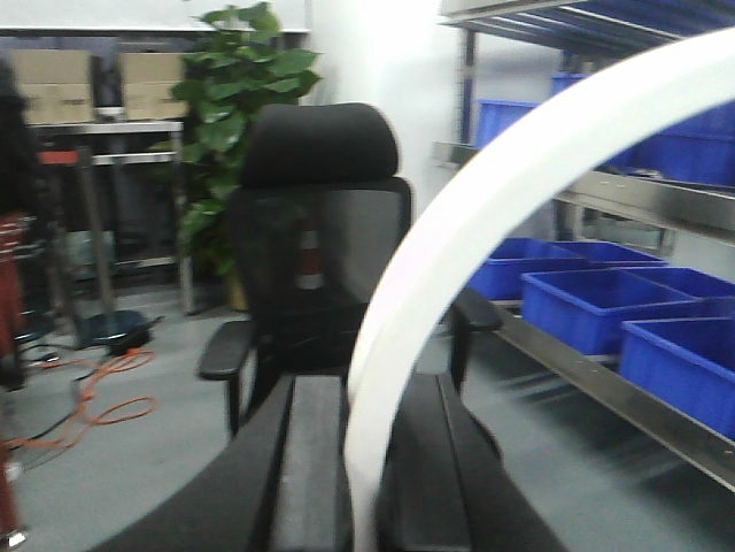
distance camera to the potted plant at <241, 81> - 247 cm
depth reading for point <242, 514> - 7 cm
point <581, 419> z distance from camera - 197 cm
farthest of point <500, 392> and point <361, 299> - Point <500, 392>
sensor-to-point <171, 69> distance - 246 cm
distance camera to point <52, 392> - 211 cm
